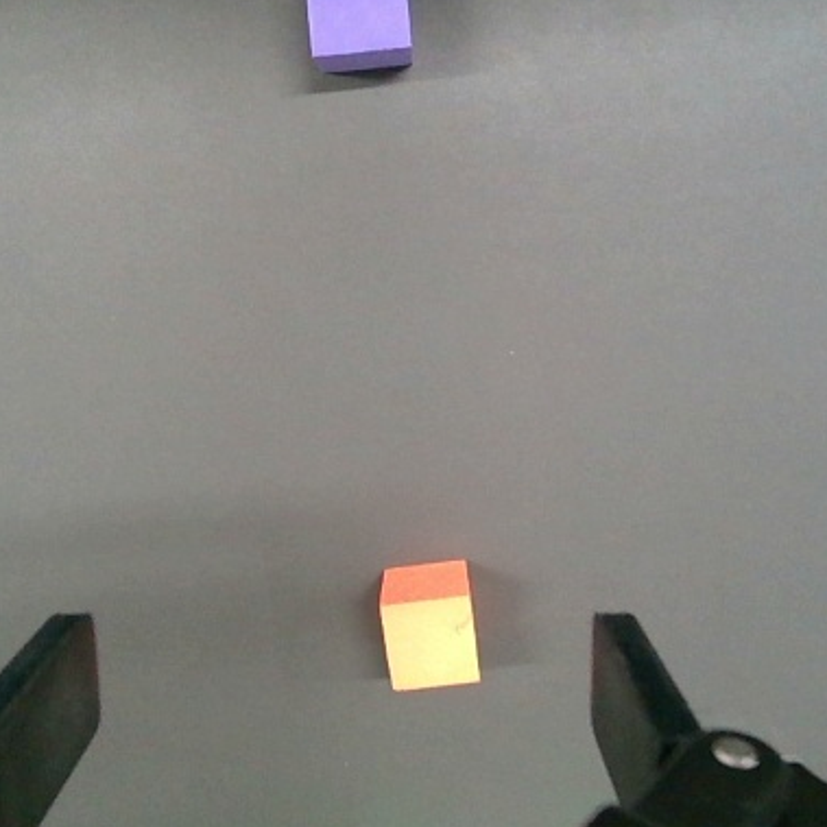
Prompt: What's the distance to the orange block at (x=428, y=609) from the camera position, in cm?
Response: 56.1 centimetres

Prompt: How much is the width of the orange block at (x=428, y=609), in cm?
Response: 5.8 centimetres

